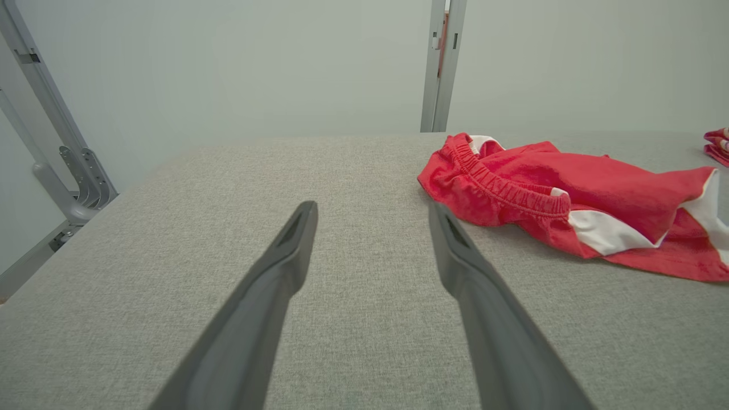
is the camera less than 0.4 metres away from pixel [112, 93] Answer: no
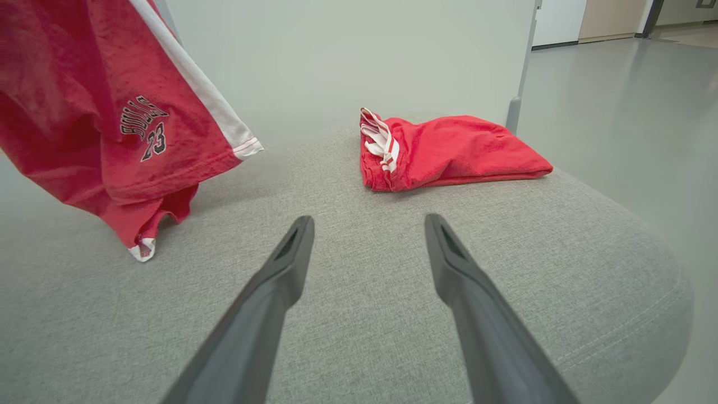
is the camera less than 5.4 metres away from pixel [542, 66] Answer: yes
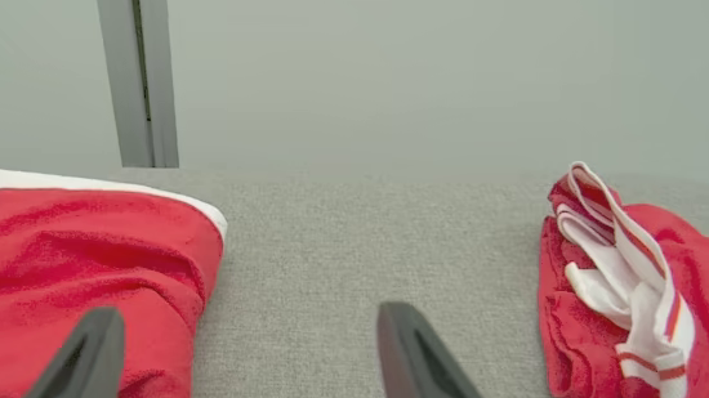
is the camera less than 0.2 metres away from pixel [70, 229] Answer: no
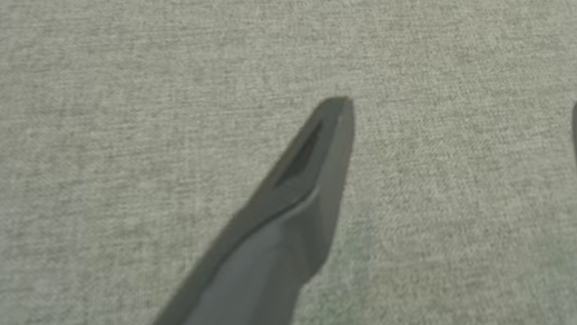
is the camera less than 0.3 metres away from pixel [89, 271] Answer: yes
